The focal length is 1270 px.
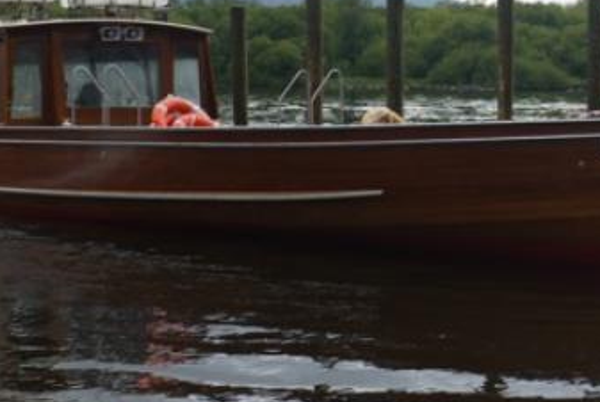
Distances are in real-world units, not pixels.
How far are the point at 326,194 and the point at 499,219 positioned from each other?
1.87 meters

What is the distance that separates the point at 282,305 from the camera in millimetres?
11454

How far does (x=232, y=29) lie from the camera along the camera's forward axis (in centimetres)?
2159

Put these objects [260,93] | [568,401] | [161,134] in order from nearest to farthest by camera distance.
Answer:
1. [568,401]
2. [161,134]
3. [260,93]

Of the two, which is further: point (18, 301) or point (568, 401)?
point (18, 301)

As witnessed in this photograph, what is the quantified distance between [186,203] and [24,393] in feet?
20.5

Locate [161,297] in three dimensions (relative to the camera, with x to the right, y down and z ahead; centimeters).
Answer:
(-128, 89, 1177)

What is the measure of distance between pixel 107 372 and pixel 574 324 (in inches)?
158

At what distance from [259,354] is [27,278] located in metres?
4.01

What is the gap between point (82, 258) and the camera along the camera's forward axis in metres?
13.9

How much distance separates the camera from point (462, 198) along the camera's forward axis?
42.3ft

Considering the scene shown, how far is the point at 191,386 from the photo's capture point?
8734 mm

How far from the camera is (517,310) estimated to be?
11269mm

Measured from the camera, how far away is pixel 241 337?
1022 centimetres

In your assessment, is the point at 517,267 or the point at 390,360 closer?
the point at 390,360

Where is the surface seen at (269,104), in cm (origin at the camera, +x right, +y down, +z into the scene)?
(-124, -398, 5209)

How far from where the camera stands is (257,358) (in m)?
9.50

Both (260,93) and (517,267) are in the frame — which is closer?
(517,267)

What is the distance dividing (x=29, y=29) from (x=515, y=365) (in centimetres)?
887

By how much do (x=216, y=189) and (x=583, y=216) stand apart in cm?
409

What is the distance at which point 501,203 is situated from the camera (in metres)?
12.8

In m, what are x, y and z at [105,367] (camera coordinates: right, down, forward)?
(-1.40, 1.20, 9.24)

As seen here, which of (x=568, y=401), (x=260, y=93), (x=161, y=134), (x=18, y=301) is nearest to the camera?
(x=568, y=401)
